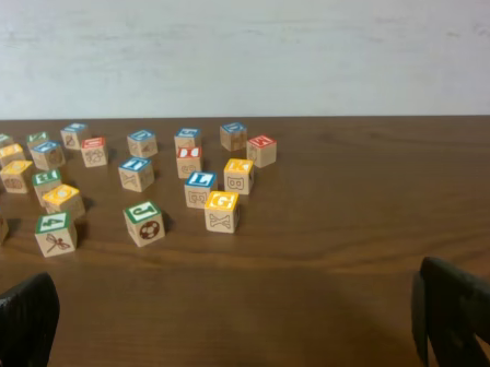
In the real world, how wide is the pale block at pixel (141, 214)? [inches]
1.4 inches.
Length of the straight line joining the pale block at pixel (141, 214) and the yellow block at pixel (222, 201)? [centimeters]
8.0 centimeters.
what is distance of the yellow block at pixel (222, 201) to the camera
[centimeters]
35.7 centimeters.
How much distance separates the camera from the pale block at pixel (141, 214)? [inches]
13.6 inches.
